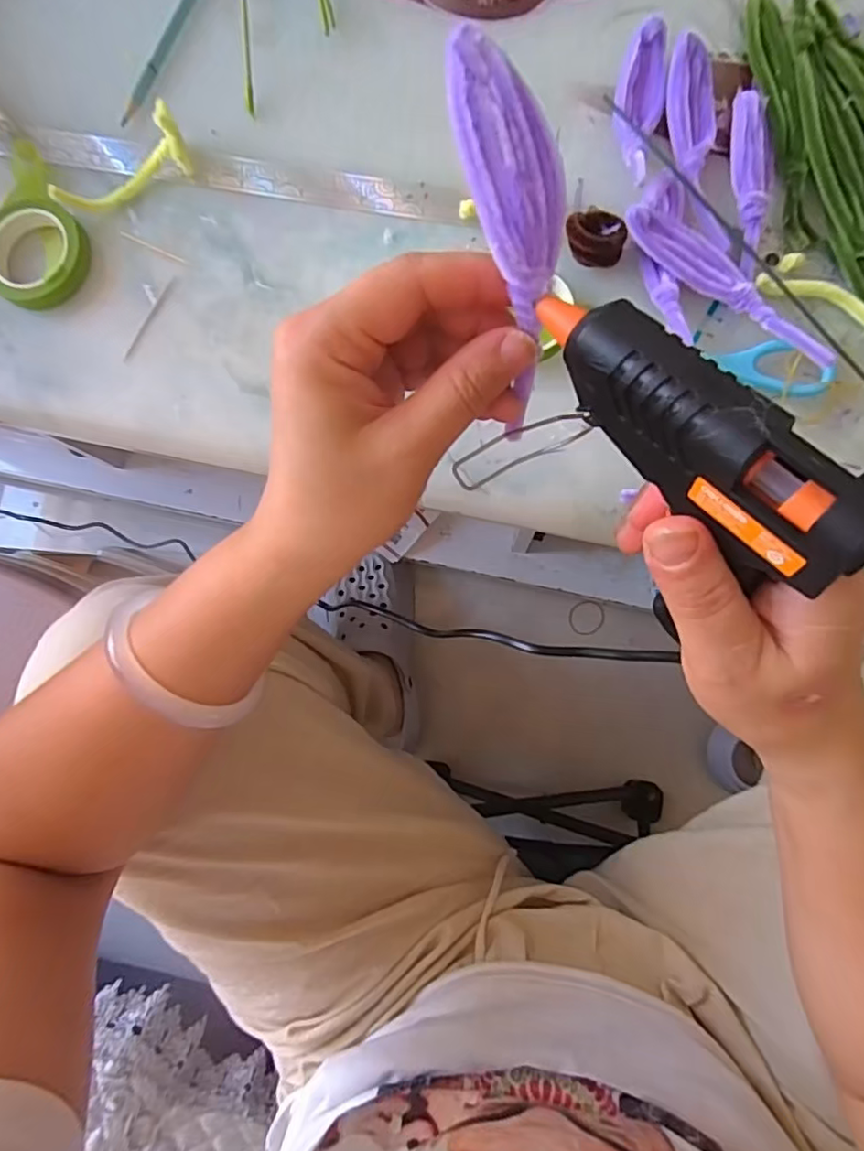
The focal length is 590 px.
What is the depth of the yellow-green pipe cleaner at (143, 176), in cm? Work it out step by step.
Edge pixels: (55, 201), (170, 109)
True size ≈ 8.7 cm
Apparent size = √((170 - 55)² + (201 - 109)²) = 147 px
Distance = focal length × true size / apparent size = 590 × 8.7 / 147 = 34.9 cm
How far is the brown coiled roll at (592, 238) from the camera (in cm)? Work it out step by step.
Edge pixels: (566, 236), (627, 236)
True size ≈ 3.3 cm
Apparent size = 627 - 566 = 61 px
Distance = focal length × true size / apparent size = 590 × 3.3 / 61 = 31.9 cm
